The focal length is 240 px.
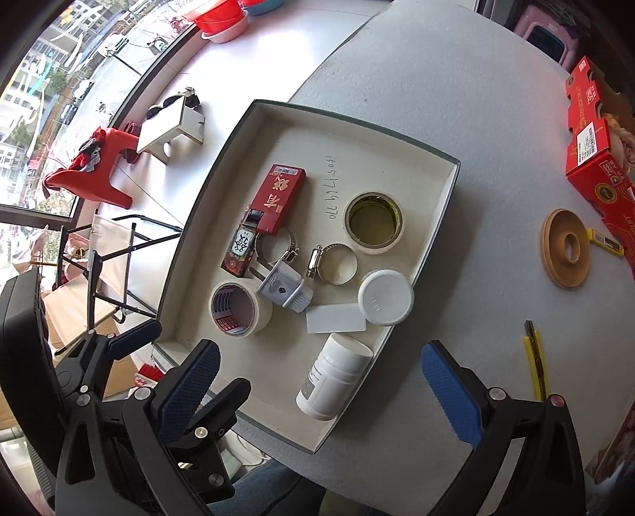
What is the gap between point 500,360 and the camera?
0.175 metres

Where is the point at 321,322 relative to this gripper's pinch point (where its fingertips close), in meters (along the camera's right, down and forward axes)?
(0.000, 0.006, 0.073)

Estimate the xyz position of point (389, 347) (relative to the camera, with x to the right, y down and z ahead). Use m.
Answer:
(0.061, 0.066, 0.200)

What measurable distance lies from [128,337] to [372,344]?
20.3 cm

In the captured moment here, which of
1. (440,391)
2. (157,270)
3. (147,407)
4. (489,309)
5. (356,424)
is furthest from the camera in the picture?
(157,270)

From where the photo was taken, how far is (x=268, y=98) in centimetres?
81.6

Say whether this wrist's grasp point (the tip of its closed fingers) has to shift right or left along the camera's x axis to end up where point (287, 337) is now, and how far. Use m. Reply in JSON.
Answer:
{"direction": "left", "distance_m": 0.031}

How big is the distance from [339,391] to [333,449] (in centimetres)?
10.4

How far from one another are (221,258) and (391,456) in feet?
0.892

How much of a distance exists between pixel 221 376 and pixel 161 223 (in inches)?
37.24

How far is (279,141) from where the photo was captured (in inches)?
8.66

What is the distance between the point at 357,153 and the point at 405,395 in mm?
226

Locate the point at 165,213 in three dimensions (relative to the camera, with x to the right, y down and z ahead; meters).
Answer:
(-0.680, -0.253, 0.901)

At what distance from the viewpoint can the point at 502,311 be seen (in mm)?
177

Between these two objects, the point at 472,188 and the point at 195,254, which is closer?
the point at 472,188

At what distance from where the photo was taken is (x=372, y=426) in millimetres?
200

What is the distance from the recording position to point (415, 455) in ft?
0.617

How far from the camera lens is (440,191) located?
0.189 m

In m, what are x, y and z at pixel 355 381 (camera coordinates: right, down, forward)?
(0.026, 0.083, 0.170)

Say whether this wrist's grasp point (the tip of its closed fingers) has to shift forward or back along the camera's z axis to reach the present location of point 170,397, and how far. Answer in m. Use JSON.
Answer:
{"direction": "back", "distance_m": 0.067}

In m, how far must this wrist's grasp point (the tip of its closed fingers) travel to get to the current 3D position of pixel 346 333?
0.079

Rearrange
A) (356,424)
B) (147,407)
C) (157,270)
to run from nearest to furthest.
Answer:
(147,407) → (356,424) → (157,270)

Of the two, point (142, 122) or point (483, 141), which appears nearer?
point (483, 141)

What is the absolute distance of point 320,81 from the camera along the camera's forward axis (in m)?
0.220

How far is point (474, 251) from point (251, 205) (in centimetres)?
20.0

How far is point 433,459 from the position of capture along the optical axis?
18.3 centimetres
